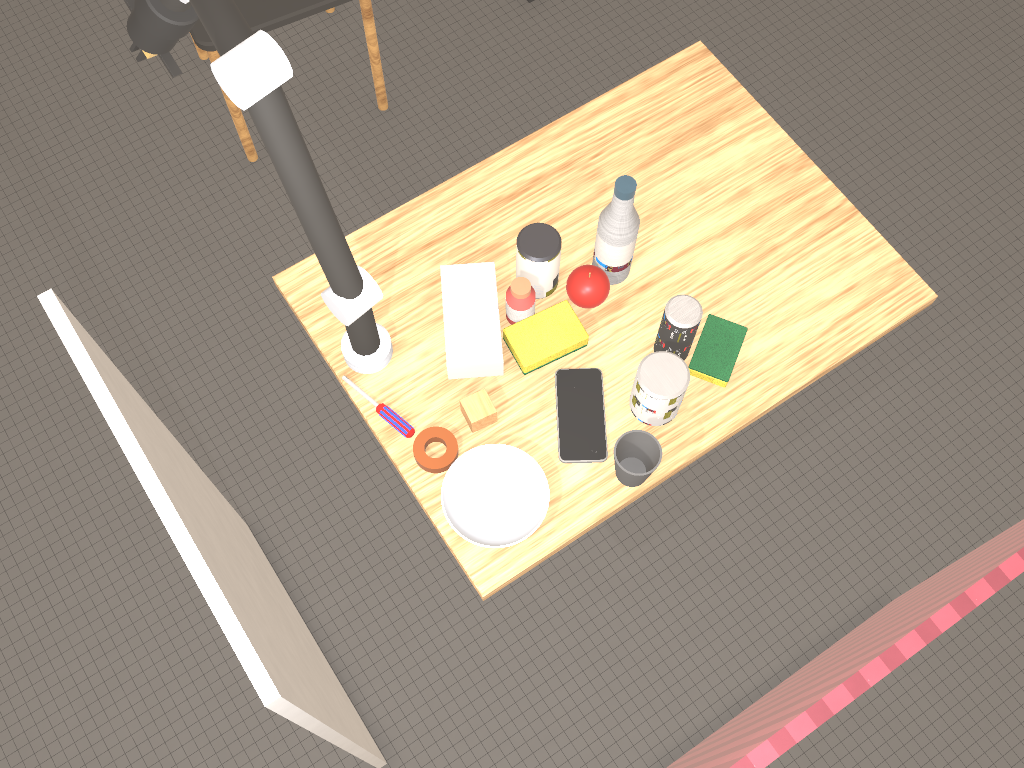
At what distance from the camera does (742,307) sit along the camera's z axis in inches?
64.43

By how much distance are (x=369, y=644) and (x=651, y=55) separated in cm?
177.4

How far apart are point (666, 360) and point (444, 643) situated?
1.110 metres

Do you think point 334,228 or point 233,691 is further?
point 233,691

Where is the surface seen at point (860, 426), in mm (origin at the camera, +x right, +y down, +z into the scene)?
(835, 102, 2542)

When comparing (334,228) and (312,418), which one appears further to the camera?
(312,418)

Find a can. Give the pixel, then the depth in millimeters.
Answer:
[679,325], 1477 millimeters

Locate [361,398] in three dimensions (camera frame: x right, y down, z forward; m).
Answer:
(-0.223, 0.022, 1.574)

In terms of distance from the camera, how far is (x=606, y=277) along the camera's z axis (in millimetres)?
1599

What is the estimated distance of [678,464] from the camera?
1.535 meters

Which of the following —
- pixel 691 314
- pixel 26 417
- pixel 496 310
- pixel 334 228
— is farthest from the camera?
pixel 26 417

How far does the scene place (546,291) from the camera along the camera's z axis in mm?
1620

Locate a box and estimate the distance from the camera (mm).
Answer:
(471,320), 1572 mm

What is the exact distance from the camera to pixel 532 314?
5.256 ft

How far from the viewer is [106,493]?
2.469 metres

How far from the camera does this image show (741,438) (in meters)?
2.529

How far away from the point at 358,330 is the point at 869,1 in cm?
225.4

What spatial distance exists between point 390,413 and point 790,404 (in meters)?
1.325

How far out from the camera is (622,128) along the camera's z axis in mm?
1768
